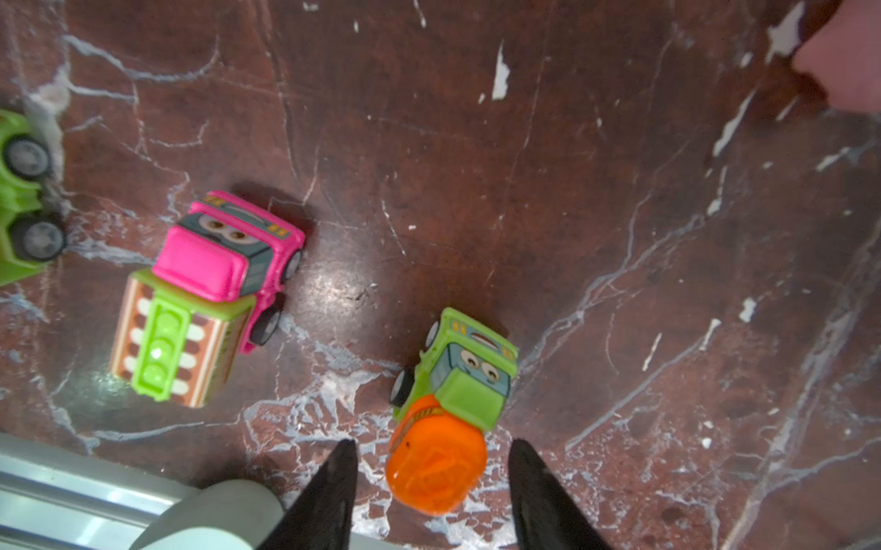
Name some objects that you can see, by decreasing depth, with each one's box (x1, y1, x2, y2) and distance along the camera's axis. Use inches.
- green toy car: [390, 308, 519, 432], 3.5 in
- green and orange toy truck: [386, 308, 519, 515], 3.4 in
- pink toy truck: [111, 191, 305, 407], 3.1 in
- pink object: [153, 191, 305, 354], 3.0 in

